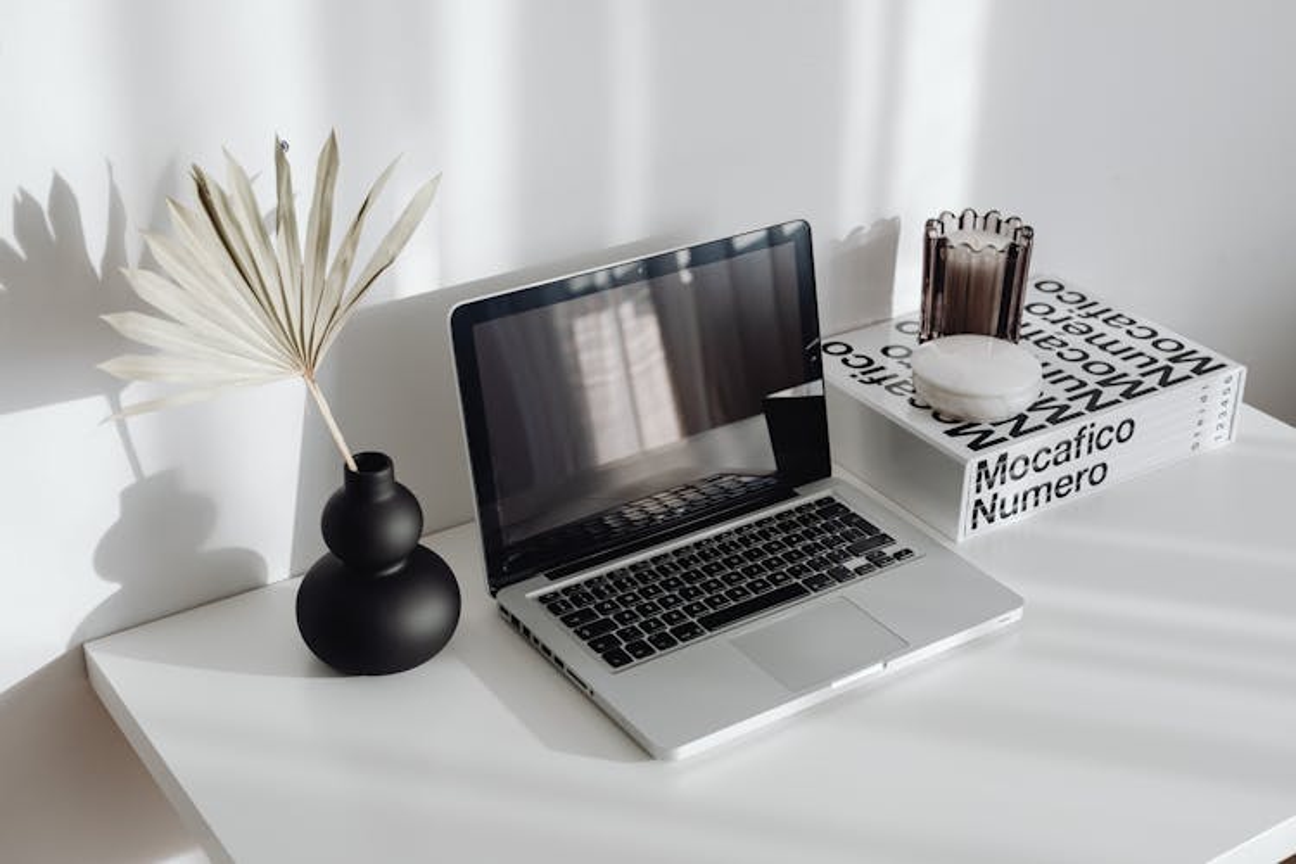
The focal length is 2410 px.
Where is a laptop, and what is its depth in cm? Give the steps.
Position in the image: (693, 496)
Edges: (527, 289), (844, 688)
Apparent size = √((844 − 527)² + (688 − 289)²) = 510 px
True size ≈ 36.1 cm
Distance from the camera = focal length × true size / apparent size = 2410 × 36.1 / 510 = 170.6 cm
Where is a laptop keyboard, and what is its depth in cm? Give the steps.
Position in the image: (721, 581)
Edges: (565, 626), (890, 536)
Apparent size = √((890 − 565)² + (626 − 536)²) = 337 px
True size ≈ 23.8 cm
Distance from the camera = focal length × true size / apparent size = 2410 × 23.8 / 337 = 170.2 cm
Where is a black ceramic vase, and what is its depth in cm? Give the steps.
Position in the image: (375, 579)
Edges: (370, 453), (381, 674)
Apparent size = √((381 − 370)² + (674 − 453)²) = 221 px
True size ≈ 14.8 cm
Distance from the camera = focal length × true size / apparent size = 2410 × 14.8 / 221 = 161.4 cm
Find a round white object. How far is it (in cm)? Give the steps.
Position in the image: (977, 377)
Edges: (913, 368), (1041, 386)
Apparent size = √((1041 − 913)² + (386 − 368)²) = 129 px
True size ≈ 9.6 cm
Distance from the camera = focal length × true size / apparent size = 2410 × 9.6 / 129 = 179.3 cm
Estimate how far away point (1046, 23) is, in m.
1.923
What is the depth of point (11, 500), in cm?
160.7
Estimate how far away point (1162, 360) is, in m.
1.891
